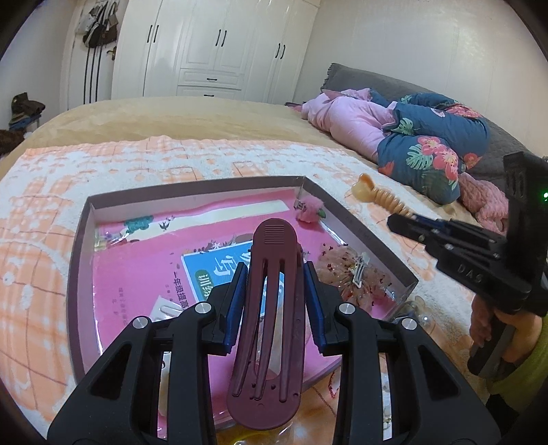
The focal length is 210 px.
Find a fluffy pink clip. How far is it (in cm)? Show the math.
Position in the image: (311, 211)
Edge pixels: (310, 194), (310, 222)
Apparent size = 222 − 194 = 28 px
Actual size ≈ 3.6 cm
Distance from the camera = focal length × actual size ÷ apparent size = 210 × 3.6 ÷ 28 = 27.0 cm
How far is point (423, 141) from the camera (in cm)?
55.2
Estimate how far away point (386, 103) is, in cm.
120.7
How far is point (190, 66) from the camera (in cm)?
177.5
